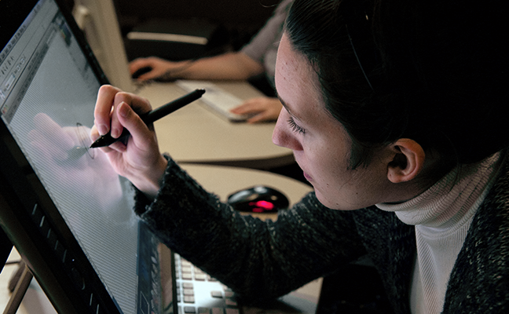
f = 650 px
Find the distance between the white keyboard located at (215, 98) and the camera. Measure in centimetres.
167.8 centimetres.

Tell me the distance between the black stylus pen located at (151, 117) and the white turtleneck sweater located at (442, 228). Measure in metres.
0.448 metres.

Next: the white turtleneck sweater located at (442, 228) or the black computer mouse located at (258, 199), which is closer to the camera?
The white turtleneck sweater.

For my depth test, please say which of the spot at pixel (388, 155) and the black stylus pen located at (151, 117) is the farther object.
The black stylus pen located at (151, 117).

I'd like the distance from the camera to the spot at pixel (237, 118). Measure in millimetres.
1555 millimetres.

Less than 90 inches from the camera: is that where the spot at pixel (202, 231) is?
Yes.

